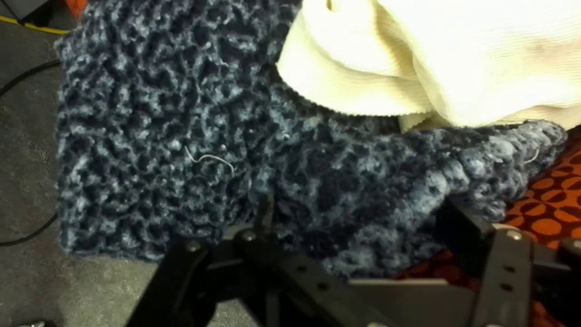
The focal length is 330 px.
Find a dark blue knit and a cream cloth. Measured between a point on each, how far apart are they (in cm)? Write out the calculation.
Dark blue knit: at (150, 136), depth ≈ 18.4 cm
Cream cloth: at (445, 59), depth ≈ 14.5 cm
Difference in the image plane ≈ 14.8 cm
Depth difference = 18.4 - 14.5 = 3.9 cm
Total distance = sqrt(difference in the image plane^2 + depth difference^2) = sqrt(14.8^2 + 3.9^2) = 15.3 cm
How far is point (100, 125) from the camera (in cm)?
18.5
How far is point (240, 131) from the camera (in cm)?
17.8
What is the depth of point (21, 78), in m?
0.728
